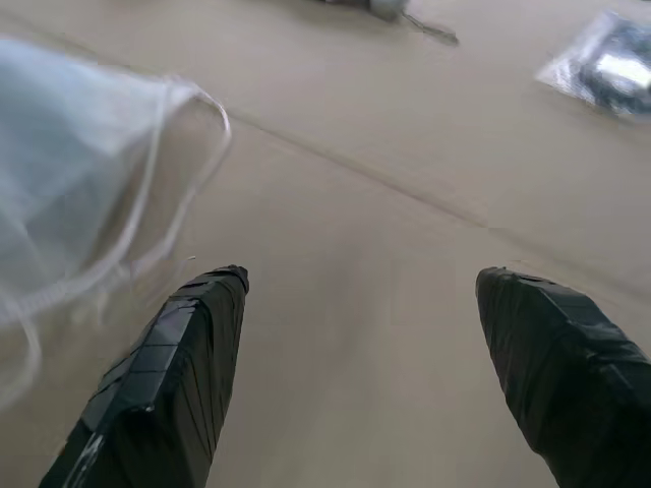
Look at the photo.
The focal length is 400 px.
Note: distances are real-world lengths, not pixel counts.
What's the straight distance from point <571, 323> over to point <90, 247>?
187 millimetres
Next, the distance between point <167, 315> and point <492, 238>.
183 millimetres
How much farther than point <106, 393> is point <90, 247> from the camera?
123 millimetres
